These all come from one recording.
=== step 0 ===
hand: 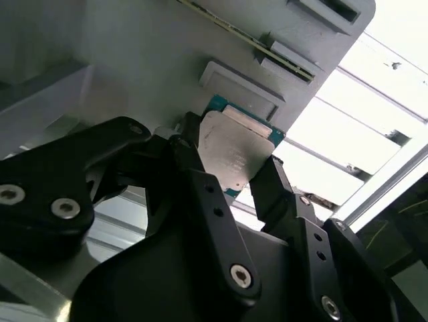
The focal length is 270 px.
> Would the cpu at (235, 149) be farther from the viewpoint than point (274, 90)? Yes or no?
no
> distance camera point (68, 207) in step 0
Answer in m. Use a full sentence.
Point (68, 207) in step 0 appears at a camera distance of 0.064 metres.
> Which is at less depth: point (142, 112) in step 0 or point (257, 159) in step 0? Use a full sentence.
From the camera's viewpoint, the closer of point (142, 112) in step 0 and point (257, 159) in step 0 is point (257, 159) in step 0.
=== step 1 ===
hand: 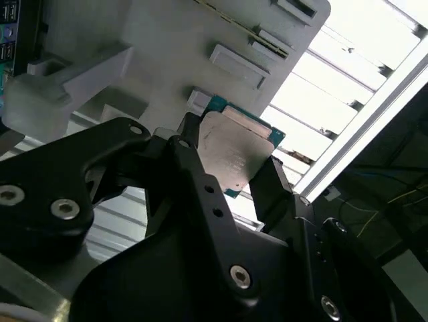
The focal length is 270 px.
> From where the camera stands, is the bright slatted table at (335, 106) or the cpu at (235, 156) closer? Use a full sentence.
The nearer to the camera, of the bright slatted table at (335, 106) and the cpu at (235, 156), is the cpu.
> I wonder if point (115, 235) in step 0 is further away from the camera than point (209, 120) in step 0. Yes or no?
yes
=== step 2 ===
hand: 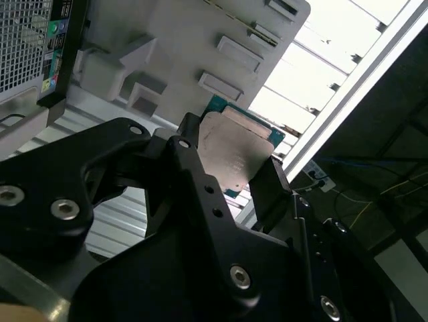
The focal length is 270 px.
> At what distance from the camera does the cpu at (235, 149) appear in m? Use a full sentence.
Seen from the camera, the cpu at (235, 149) lies at a depth of 0.148 metres.
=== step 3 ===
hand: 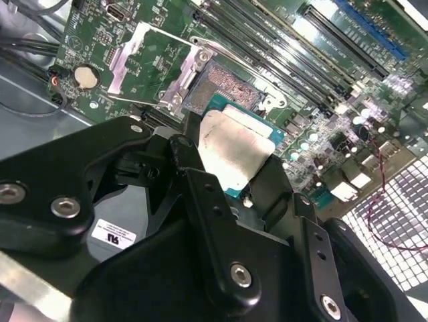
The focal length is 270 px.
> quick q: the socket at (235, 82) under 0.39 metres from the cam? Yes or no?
yes
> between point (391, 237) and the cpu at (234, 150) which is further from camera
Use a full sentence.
Of point (391, 237) and the cpu at (234, 150), the one with the larger depth is point (391, 237).
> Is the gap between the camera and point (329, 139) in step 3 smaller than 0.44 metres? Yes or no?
yes
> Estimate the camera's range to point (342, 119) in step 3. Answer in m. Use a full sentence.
The z-distance from the camera to point (342, 119) in step 3 is 0.252 metres.
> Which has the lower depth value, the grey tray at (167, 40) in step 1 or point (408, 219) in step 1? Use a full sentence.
Of the grey tray at (167, 40) in step 1 and point (408, 219) in step 1, the camera is closer to the grey tray at (167, 40) in step 1.
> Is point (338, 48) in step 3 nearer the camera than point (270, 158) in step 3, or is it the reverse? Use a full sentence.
Between point (270, 158) in step 3 and point (338, 48) in step 3, the nearer to the camera turns out to be point (270, 158) in step 3.
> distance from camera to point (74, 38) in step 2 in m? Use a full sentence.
The camera is separated from point (74, 38) in step 2 by 0.307 metres.
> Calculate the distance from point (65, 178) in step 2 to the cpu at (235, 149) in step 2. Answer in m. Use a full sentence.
The cpu at (235, 149) in step 2 lies at a distance from point (65, 178) in step 2 of about 0.094 metres.
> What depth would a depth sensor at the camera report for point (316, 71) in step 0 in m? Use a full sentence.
From the lens, point (316, 71) in step 0 is about 0.150 metres away.
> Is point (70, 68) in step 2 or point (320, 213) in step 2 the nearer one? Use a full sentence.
Between point (70, 68) in step 2 and point (320, 213) in step 2, the one closer to the camera is point (70, 68) in step 2.
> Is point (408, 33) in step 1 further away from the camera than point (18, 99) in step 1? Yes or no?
yes
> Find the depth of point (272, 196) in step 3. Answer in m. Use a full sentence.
Seen from the camera, point (272, 196) in step 3 lies at a depth of 0.136 metres.
